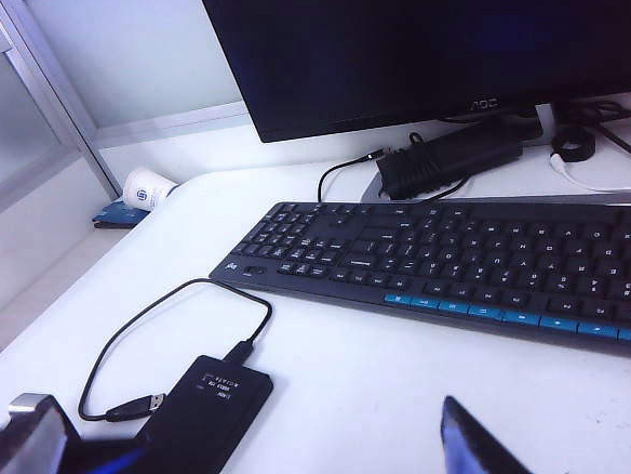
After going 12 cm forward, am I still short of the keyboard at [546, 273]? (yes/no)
Yes
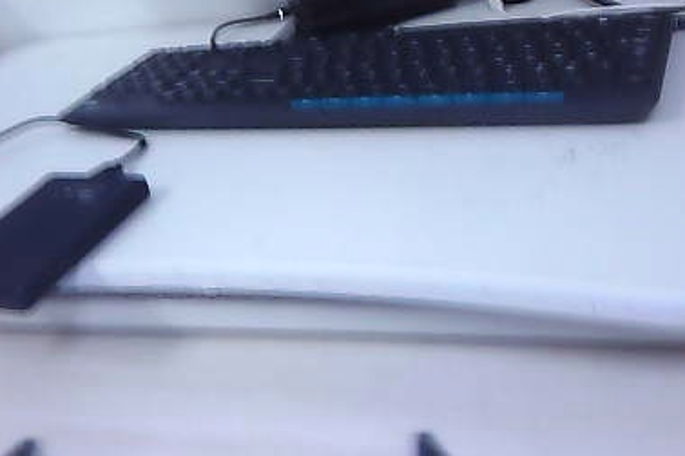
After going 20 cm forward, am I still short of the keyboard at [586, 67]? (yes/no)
Yes
